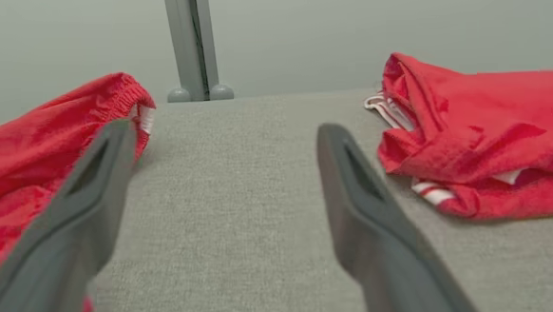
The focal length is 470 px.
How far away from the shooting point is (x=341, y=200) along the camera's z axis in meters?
0.089

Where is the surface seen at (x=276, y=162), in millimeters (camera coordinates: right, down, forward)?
(-1, 3, 338)

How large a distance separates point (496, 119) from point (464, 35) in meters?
0.436

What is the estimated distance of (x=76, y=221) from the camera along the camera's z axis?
0.251ft

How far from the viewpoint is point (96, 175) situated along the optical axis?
8.7cm

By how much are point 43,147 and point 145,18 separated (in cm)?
44.1

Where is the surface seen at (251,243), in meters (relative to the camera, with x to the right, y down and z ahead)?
(-0.015, 0.049, 0.272)

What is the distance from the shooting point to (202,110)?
1.419 ft

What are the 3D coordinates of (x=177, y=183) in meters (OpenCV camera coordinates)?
(-0.069, 0.018, 0.323)

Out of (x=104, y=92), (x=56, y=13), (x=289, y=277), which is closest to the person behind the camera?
(x=289, y=277)

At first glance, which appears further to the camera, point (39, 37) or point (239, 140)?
point (39, 37)

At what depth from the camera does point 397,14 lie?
675 millimetres

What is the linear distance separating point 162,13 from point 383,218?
65.5 centimetres

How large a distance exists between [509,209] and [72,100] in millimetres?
278

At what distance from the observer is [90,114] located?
1.018 feet

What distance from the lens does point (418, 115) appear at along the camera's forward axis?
32.2 centimetres

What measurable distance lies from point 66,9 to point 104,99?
44.1 cm

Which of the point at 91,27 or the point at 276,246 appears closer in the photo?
the point at 276,246

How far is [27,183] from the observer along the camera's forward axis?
0.277m

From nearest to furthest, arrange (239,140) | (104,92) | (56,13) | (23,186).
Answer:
(23,186), (104,92), (239,140), (56,13)

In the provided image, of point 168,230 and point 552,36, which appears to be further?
point 552,36

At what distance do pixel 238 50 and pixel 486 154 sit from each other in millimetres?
488

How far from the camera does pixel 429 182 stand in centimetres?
29.1
